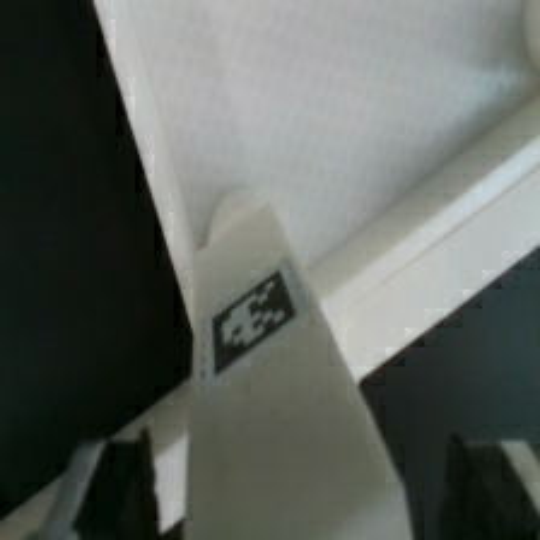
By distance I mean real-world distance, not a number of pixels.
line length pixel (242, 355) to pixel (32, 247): 12.3 cm.
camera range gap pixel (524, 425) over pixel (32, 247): 6.1 cm.
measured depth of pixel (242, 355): 8.9 cm.
